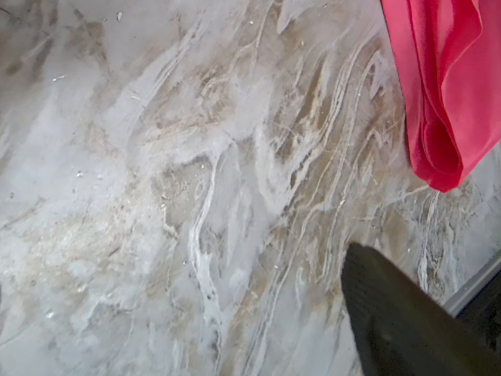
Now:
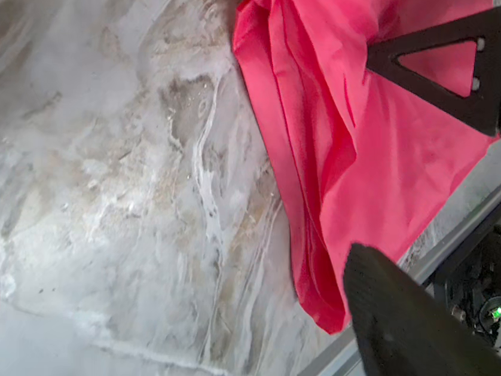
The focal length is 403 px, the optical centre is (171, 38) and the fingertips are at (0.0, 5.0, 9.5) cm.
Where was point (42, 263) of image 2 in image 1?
[27, 371]
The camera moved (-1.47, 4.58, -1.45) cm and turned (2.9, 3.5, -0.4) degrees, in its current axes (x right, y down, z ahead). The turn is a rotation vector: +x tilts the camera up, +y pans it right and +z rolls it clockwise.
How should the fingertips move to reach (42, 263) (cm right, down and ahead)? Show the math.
Match in image 1: (27, 371)
Lens distortion: small
Corrected for the turn = (27, 371) rotated by (-2.9, -3.5, 0.4) degrees = (-11, 415)
Disparity in y = 415 - 263 = 152 px
Pixels from centre = 415 - 38 = 377 px
Depth = (focal length × move down - pixels from centre × move ahead) / disparity = (403 × 4.58 - 377 × (-1.45)) / 152 = (1845.74 - (-546.65)) / 152 = 2392.39 / 152 = 15.7 cm
Right of the camera ≈ -5.1 cm
Down from the camera ≈ 8.1 cm
From the fingertips = (right, down, depth) - fingertips = (-5.1, 8.1, 15.7) - (0.0, 5.0, 9.5) = (-5.1, 3.1, 6.2) cm
Between the fingers? no
